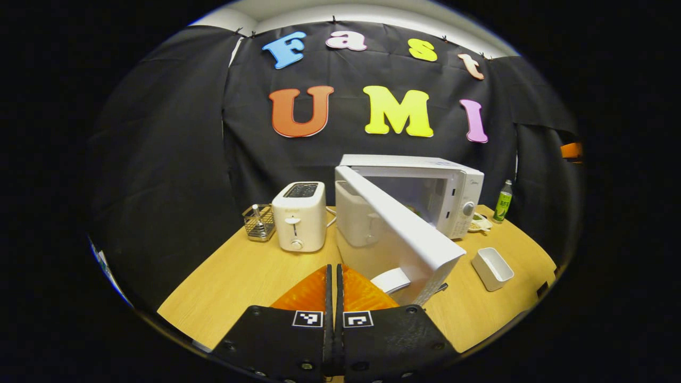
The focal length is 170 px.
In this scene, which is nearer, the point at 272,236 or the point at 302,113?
the point at 272,236

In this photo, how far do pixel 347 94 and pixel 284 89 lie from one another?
30.0 centimetres

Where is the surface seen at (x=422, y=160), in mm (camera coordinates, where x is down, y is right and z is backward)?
(-118, 258, -470)

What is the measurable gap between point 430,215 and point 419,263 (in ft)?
1.494

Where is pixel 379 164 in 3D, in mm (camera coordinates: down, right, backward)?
(-79, 96, -381)

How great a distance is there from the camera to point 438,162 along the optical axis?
46.8cm

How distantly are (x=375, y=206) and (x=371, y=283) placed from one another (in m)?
0.091

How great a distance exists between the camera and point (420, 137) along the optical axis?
74.0 centimetres

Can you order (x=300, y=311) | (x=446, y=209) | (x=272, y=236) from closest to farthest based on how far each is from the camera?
1. (x=300, y=311)
2. (x=446, y=209)
3. (x=272, y=236)

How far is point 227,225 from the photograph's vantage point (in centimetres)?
73.5

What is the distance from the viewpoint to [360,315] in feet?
0.209

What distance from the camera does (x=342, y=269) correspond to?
12.9 cm

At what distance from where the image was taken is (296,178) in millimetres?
783

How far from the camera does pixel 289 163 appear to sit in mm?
758

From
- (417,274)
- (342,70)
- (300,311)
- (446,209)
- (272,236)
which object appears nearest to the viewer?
(300,311)

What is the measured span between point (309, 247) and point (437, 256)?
37.1 centimetres

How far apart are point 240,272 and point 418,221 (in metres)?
0.411

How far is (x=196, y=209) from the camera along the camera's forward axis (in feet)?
1.830

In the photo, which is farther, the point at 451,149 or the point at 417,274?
the point at 451,149

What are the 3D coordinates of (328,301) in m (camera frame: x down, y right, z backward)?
(0.074, -0.006, -0.085)

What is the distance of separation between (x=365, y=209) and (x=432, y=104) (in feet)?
2.847

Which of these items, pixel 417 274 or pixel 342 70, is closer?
pixel 417 274

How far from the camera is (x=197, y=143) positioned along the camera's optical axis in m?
0.515
